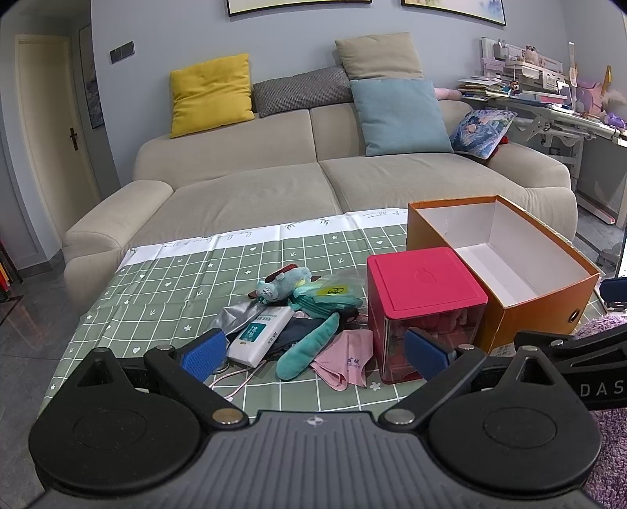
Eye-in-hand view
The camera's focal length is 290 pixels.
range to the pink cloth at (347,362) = 36 cm.
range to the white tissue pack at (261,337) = 37 cm.
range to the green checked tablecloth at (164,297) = 54 cm.
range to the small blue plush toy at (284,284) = 40 cm.
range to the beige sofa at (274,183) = 100 cm.
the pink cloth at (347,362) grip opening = 7 cm.
